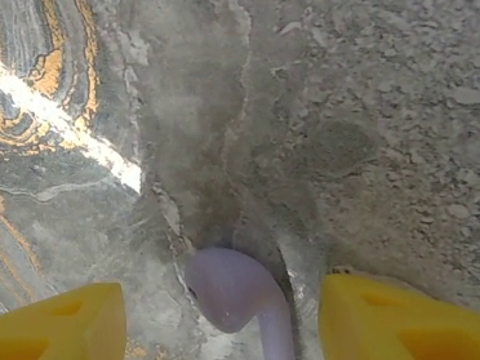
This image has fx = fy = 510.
How far would the fingers have to move in a straight line to touch the lavender earbud @ 232,287?
0.004 m.
